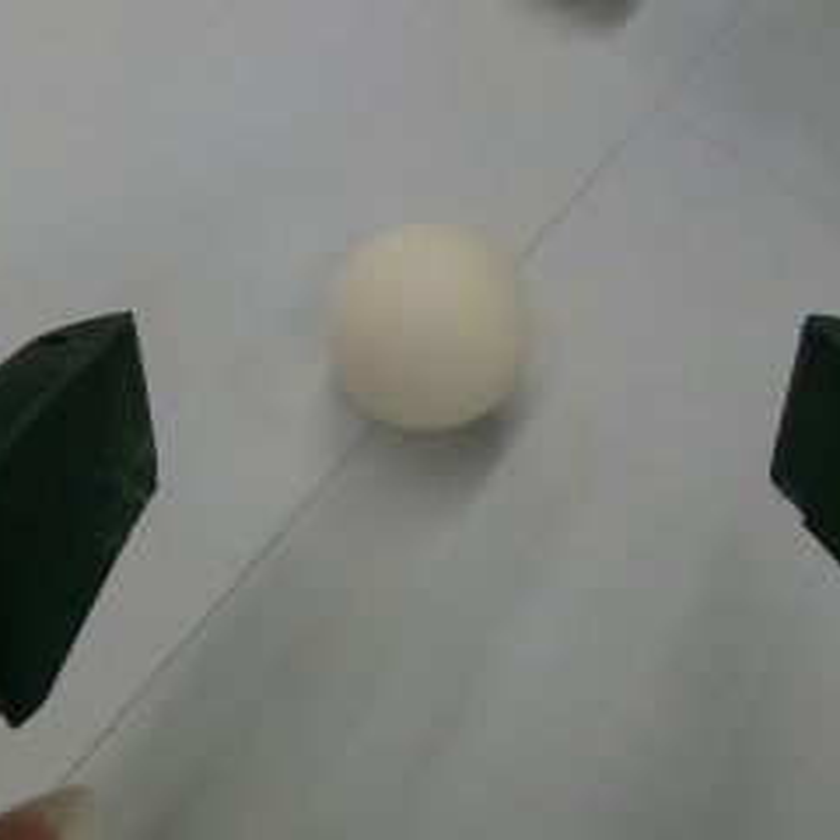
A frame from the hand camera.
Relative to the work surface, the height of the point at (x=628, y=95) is 0.0 inches.
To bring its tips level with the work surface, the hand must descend 2.0 inches.
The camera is 5.6 inches above the work surface.
